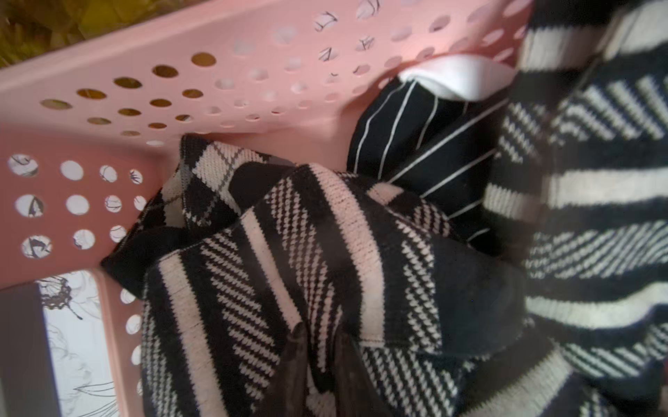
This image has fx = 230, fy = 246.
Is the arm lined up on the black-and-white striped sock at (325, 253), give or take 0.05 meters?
yes
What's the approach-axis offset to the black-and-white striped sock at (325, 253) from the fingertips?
0.008 meters
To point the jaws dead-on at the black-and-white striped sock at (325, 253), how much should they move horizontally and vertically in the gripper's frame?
0.001 meters right / 0.034 meters up
